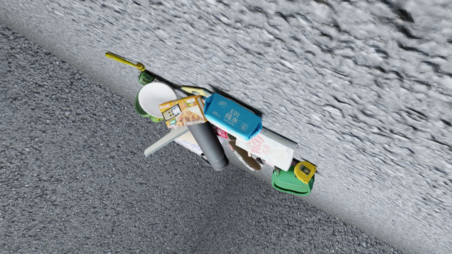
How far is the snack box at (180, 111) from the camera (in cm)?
89.5
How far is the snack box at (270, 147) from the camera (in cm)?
83.2
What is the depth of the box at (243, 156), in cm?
118.8
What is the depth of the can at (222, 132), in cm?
101.9
